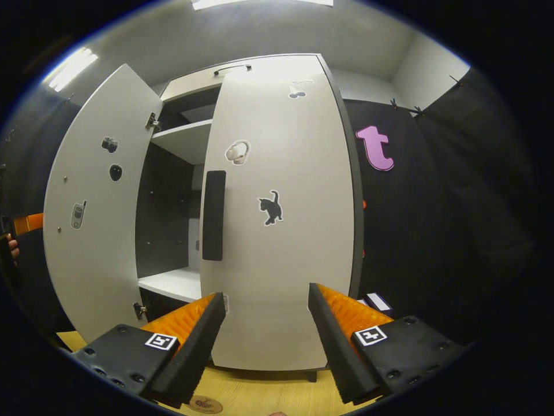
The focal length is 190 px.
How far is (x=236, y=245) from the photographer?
287 mm

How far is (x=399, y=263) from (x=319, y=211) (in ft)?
2.33

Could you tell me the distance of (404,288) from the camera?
2.160 ft

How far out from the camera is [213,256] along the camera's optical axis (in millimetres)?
241

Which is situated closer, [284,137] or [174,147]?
[284,137]

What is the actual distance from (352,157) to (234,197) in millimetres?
220

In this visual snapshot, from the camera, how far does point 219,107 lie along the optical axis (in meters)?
0.35

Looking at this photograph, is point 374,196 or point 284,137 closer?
point 284,137

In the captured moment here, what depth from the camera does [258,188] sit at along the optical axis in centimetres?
29.8

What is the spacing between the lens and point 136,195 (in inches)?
14.84

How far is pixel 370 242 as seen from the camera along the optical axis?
724 mm

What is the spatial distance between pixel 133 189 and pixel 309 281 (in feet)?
1.54

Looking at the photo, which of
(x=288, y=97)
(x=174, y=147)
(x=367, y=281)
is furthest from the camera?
(x=367, y=281)

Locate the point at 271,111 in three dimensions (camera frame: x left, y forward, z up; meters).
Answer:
(0.007, 0.324, 0.220)

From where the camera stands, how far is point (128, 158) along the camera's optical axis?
0.33 metres

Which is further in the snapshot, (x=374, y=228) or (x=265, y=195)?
(x=374, y=228)

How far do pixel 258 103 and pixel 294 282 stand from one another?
396 millimetres

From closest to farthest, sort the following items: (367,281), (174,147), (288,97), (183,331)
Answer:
1. (183,331)
2. (288,97)
3. (174,147)
4. (367,281)

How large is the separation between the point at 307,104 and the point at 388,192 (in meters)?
0.64

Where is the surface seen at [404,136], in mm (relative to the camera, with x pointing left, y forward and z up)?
(-725, 772, 452)

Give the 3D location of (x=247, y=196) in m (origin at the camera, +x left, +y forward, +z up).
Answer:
(0.049, 0.298, 0.022)

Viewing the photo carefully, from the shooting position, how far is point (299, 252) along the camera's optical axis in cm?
27.4

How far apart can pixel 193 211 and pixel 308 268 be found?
562mm
